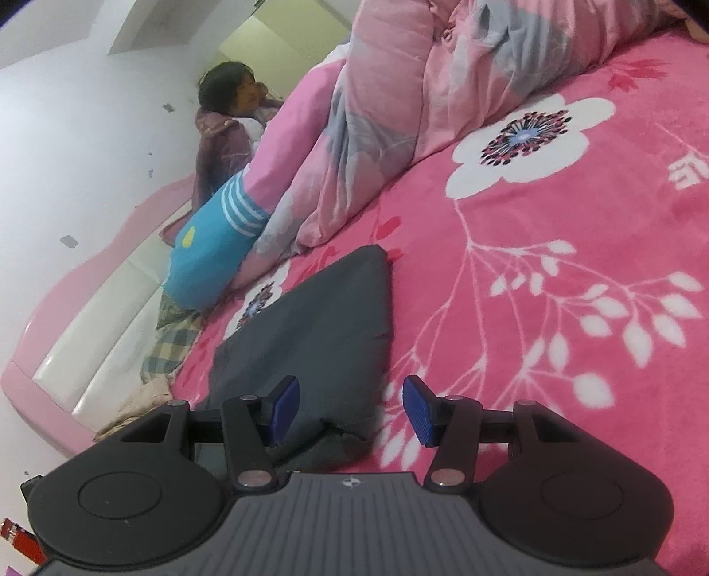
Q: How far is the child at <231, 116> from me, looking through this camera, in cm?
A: 97.2cm
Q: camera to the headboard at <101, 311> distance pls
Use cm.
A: 96.3cm
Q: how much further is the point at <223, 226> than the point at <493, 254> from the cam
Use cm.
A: 44.9cm
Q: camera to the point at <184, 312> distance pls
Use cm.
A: 103.6cm
